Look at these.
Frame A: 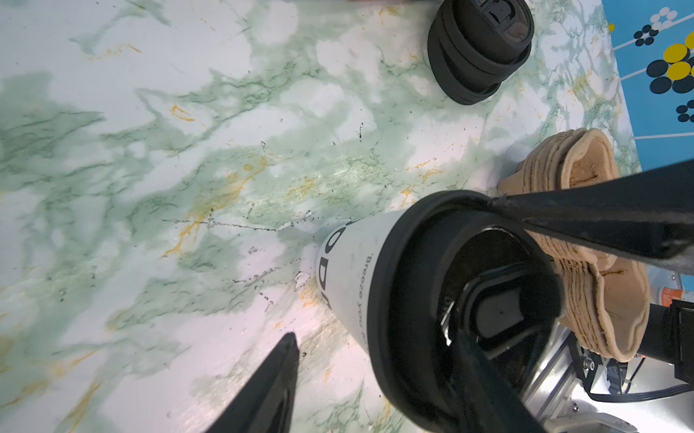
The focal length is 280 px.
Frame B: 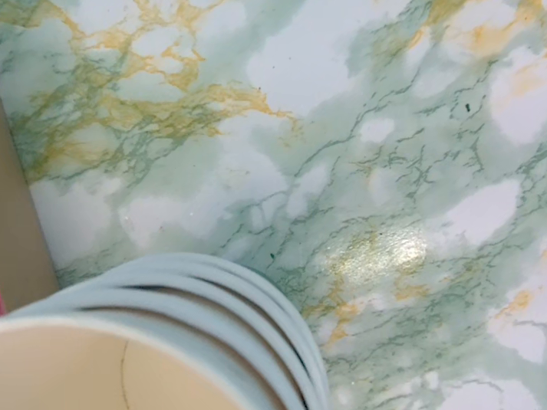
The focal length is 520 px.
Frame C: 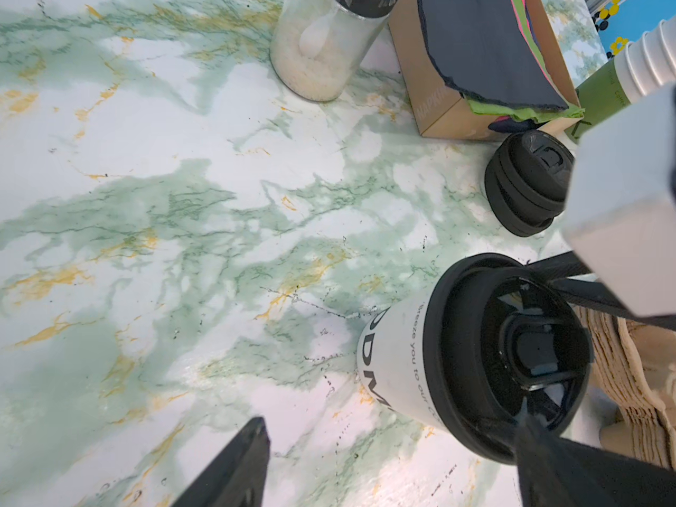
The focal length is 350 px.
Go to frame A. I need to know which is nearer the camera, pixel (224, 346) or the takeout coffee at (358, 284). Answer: the takeout coffee at (358, 284)
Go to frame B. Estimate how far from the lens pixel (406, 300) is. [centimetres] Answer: Approximately 25.3 cm.
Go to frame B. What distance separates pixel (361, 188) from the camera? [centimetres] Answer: It's about 25.5 cm away.
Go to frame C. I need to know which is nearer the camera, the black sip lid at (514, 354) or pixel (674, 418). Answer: The black sip lid at (514, 354), I think.
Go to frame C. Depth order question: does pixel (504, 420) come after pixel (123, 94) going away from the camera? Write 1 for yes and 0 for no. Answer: 0
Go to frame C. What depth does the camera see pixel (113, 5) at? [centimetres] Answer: Around 24.1 cm.
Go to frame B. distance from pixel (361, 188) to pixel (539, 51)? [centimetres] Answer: The distance is about 10.8 cm.
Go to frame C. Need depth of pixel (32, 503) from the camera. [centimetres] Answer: Approximately 17.9 cm.
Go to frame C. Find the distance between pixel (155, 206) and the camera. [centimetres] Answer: That's 22.3 cm.
